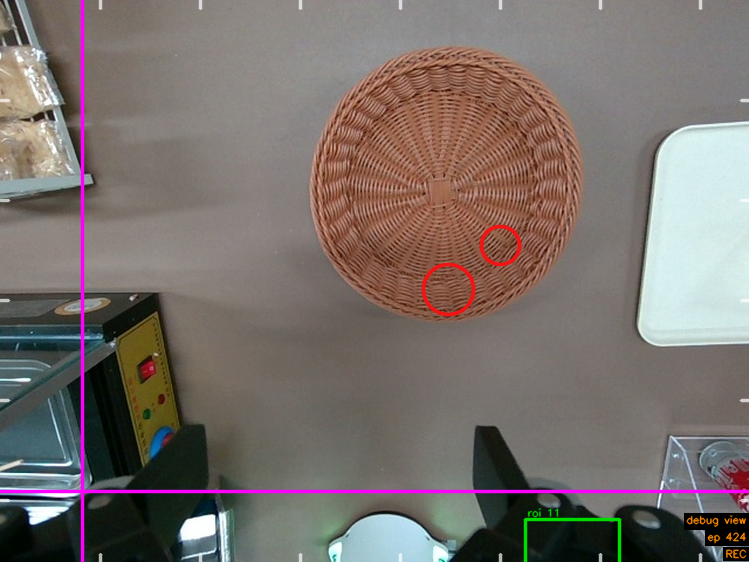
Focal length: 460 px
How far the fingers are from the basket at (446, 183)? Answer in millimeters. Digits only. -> 414
